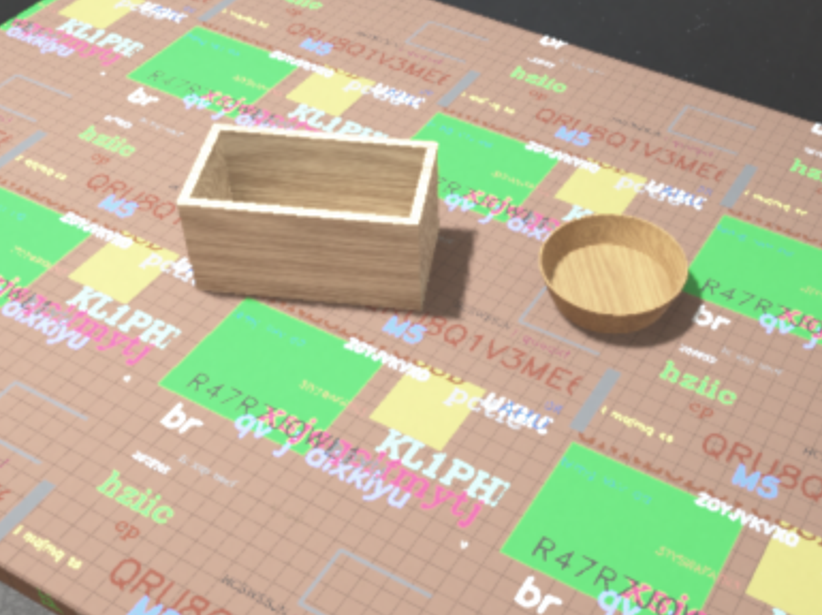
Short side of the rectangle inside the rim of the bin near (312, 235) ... 8.6cm
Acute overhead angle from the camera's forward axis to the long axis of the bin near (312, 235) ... 79°
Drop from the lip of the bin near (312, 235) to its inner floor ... 8.2cm
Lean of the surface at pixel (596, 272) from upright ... 90°
